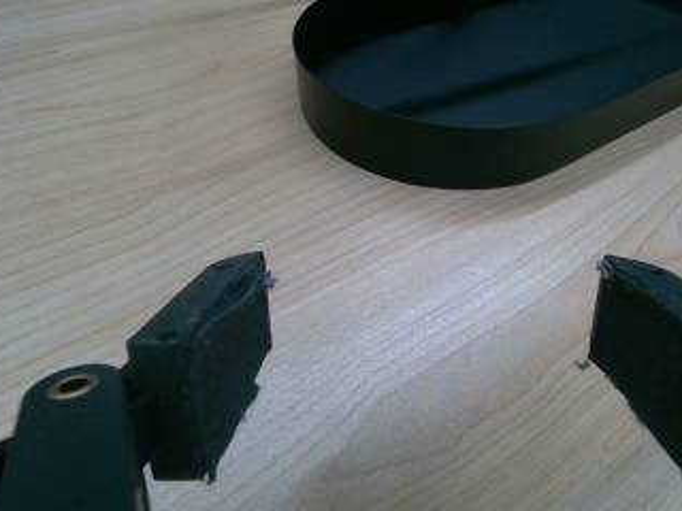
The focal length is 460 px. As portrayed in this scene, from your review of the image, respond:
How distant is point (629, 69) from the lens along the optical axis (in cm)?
25.4

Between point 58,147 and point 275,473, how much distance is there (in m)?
0.182

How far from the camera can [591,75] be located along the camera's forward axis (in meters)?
0.250

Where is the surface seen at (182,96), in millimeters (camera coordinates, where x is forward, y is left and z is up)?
(247, 81, 82)

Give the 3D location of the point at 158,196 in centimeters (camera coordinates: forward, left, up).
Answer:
(19.8, 7.4, 2.4)

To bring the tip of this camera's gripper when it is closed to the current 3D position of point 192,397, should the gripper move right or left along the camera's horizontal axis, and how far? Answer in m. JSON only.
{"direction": "left", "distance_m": 0.042}

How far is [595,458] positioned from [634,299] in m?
0.068

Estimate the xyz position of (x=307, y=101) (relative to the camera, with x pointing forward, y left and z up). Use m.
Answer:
(0.213, 0.015, 0.071)

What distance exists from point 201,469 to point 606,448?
4.38 inches

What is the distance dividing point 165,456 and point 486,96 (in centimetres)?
22.6

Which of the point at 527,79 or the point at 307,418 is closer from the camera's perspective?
the point at 307,418

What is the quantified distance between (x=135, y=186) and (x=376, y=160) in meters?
0.102

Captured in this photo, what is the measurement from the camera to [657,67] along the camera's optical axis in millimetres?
254

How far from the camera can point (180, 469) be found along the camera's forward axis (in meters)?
0.073

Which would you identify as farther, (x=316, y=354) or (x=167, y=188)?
(x=167, y=188)

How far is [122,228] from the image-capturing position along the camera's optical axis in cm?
18.7

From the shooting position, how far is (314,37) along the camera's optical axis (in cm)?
24.8

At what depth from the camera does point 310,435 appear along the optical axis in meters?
0.132

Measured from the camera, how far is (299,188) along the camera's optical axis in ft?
0.651

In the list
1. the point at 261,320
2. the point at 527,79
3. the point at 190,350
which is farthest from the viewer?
the point at 527,79

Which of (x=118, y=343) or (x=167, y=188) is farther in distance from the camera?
(x=167, y=188)

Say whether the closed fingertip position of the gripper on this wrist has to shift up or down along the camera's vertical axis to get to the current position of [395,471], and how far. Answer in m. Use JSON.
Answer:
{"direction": "down", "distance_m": 0.051}

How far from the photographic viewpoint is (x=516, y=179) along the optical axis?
193mm

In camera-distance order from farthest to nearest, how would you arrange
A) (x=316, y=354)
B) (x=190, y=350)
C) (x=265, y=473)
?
(x=316, y=354), (x=265, y=473), (x=190, y=350)

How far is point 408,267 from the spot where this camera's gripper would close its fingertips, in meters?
0.058

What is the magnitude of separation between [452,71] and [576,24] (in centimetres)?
11.0

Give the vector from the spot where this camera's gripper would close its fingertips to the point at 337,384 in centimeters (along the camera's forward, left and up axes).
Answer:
(2.9, 2.1, -3.2)
